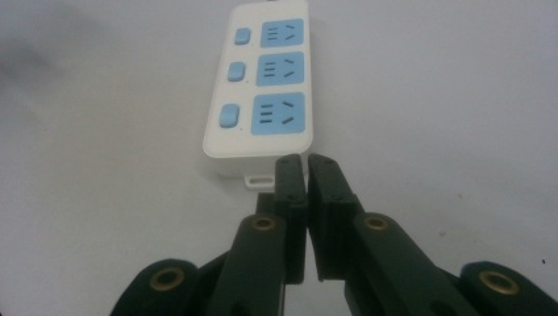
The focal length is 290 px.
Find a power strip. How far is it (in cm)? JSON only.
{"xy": [258, 128], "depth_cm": 18.4}
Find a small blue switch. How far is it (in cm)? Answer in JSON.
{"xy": [242, 32], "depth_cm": 23.6}
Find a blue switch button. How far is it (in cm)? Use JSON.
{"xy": [230, 108], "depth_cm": 19.5}
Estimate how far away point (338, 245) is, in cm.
7.5
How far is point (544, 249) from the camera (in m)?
0.15
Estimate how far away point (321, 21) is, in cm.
28.0
